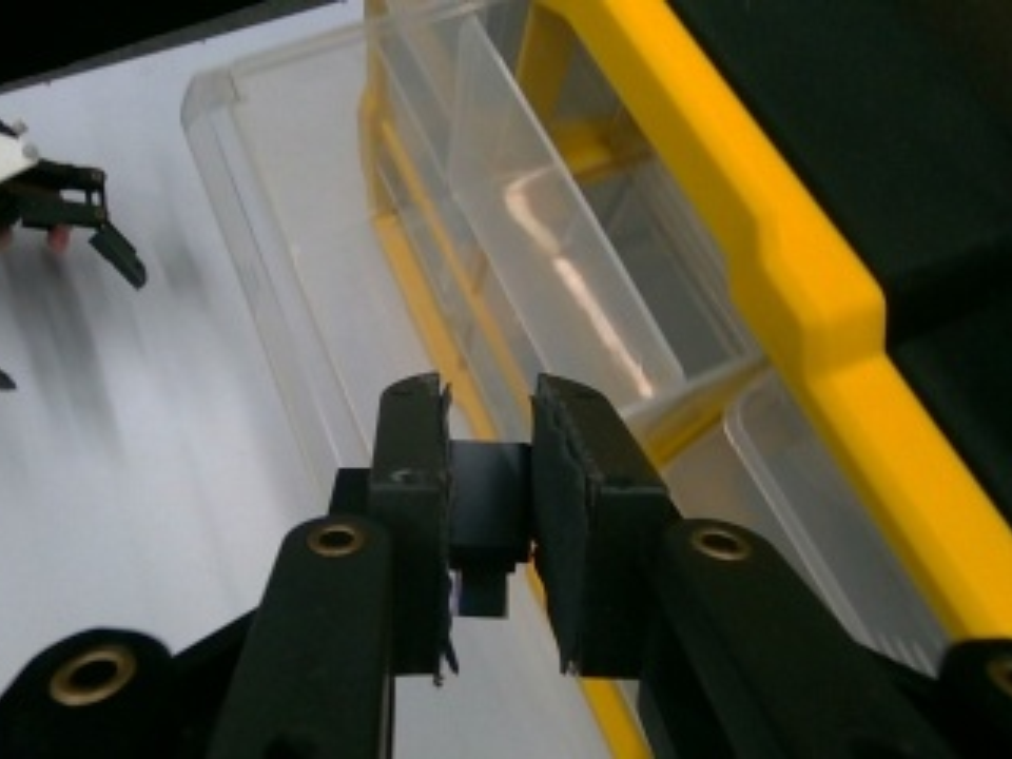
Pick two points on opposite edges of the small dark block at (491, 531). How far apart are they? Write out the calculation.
Physical span ≈ 2.7 cm
Edges: (491, 444), (491, 615)
Apparent span = 615 − 444 = 171 px
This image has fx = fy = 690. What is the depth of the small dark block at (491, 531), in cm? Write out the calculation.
Distance = focal length × physical span ÷ apparent span = 690 × 2.7 ÷ 171 = 10.9 cm
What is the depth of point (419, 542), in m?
0.076
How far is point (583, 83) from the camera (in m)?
0.231
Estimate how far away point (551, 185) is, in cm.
17.5
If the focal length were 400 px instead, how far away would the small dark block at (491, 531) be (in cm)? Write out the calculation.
Distance = focal length × physical span ÷ apparent span = 400 × 2.7 ÷ 171 = 6.3 cm
